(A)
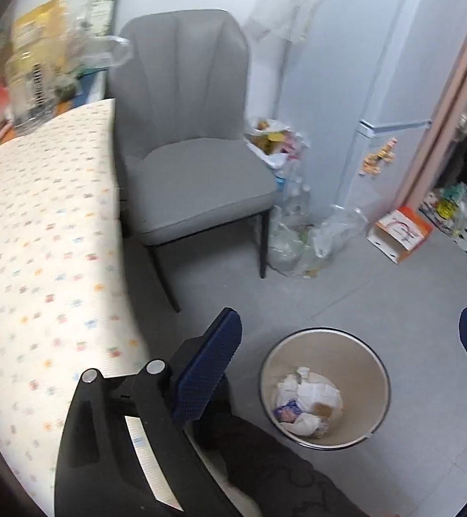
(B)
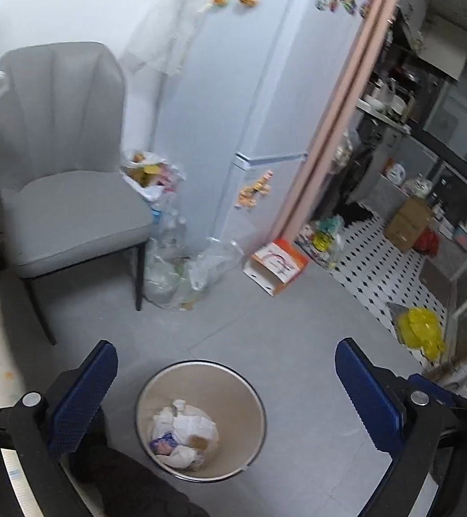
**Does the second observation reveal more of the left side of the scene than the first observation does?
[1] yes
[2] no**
2

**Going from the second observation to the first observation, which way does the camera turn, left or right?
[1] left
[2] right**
1

